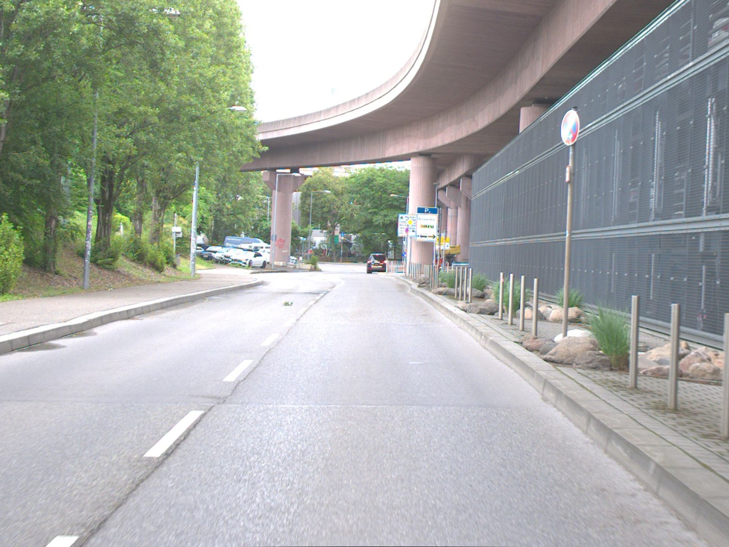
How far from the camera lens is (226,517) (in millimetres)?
8728

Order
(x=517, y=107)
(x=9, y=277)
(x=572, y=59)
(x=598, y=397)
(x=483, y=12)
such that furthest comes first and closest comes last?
(x=517, y=107), (x=483, y=12), (x=572, y=59), (x=9, y=277), (x=598, y=397)

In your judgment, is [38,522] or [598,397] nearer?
[38,522]

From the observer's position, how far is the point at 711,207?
83.0 feet

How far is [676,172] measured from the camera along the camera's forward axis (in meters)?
28.6

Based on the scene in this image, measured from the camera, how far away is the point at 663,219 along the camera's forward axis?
29724 millimetres

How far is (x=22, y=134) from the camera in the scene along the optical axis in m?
39.4

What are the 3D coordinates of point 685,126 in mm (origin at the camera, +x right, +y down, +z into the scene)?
(5733, -2619, 27868)

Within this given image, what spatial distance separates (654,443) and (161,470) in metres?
3.36

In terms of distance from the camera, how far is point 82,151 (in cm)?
4440

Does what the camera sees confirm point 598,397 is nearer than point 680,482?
No

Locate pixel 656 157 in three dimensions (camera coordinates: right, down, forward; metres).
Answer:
(5.78, -2.27, 30.84)

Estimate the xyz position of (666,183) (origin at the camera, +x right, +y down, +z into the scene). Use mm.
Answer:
(5702, -1688, 29440)

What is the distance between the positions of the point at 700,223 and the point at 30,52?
17719mm

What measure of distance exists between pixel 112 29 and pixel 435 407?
2984cm

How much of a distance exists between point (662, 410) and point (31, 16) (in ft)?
87.4

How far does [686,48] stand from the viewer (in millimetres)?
27995

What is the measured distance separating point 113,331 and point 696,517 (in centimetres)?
1816

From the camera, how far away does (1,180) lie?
3985 cm

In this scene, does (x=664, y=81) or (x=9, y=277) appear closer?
(x=664, y=81)

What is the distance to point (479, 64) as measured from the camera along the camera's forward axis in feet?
258

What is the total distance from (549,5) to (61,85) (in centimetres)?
2121

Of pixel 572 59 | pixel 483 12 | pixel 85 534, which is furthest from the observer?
pixel 483 12
